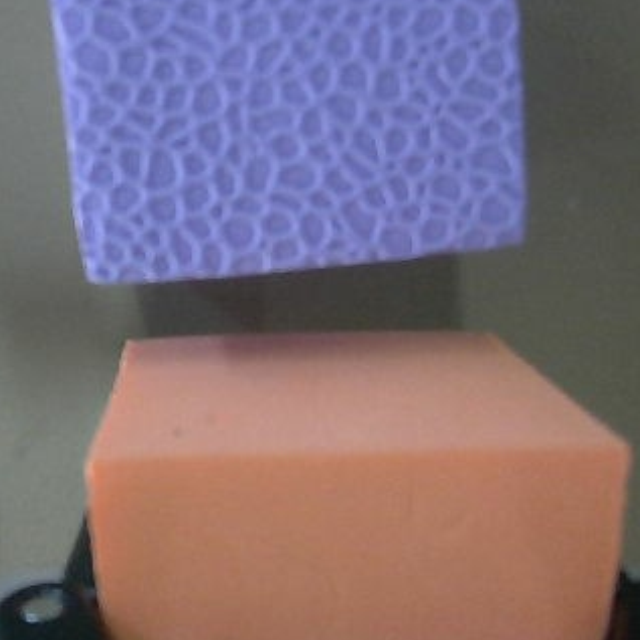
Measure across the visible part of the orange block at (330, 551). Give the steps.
True size ≈ 6.2 cm
Edges: (95, 551), (618, 551)
Apparent size = 618 − 95 = 523 px
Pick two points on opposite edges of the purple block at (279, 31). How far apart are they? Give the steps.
True size ≈ 5.8 cm
Edges: (58, 49), (515, 13)
Apparent size = √((515 − 58)² + (49 − 13)²) = 458 px
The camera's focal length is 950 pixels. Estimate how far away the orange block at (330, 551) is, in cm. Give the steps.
Distance from the camera = focal length × true size ÷ apparent size = 950 × 6.2 ÷ 523 = 11.3 cm
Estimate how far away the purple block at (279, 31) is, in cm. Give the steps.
Distance from the camera = focal length × true size ÷ apparent size = 950 × 5.8 ÷ 458 = 12.0 cm
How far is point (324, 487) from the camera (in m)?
0.112
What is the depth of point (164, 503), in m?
0.111
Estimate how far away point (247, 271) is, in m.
0.125
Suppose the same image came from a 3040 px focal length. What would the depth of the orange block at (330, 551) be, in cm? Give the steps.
Distance from the camera = focal length × true size ÷ apparent size = 3040 × 6.2 ÷ 523 = 36.0 cm
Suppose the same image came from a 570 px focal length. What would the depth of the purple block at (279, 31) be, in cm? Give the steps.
Distance from the camera = focal length × true size ÷ apparent size = 570 × 5.8 ÷ 458 = 7.2 cm
